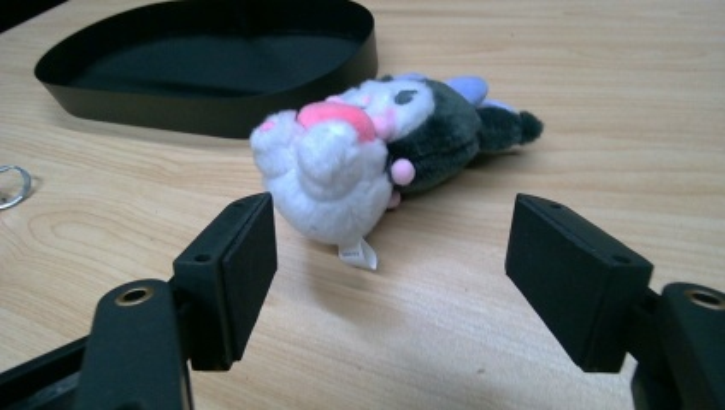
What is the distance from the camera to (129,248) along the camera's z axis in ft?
0.62

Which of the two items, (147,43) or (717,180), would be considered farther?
(147,43)

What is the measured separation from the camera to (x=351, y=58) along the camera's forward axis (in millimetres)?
229

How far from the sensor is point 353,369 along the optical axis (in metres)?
0.13

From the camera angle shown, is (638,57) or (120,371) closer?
(120,371)

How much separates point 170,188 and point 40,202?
8.7 cm

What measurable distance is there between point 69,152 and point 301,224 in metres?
0.23

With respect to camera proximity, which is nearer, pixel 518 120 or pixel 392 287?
pixel 392 287

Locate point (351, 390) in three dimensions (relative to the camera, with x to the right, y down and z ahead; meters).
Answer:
(-0.004, 0.064, 0.128)

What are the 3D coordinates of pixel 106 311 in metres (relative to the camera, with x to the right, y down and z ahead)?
(-0.042, 0.018, 0.060)

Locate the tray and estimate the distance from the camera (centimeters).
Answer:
(212, 117), 23.3 centimeters

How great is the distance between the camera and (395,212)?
0.18m

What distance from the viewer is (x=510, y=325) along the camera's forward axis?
13.5cm

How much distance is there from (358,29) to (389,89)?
170 millimetres

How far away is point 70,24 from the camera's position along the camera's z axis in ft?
1.55

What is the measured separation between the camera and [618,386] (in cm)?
11.7

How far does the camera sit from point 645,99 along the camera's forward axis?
0.21 m

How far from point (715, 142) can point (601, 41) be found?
0.12 meters

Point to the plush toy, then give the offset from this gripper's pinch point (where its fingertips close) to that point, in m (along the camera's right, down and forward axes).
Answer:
(377, 149), offset (-0.003, -0.027, 0.028)
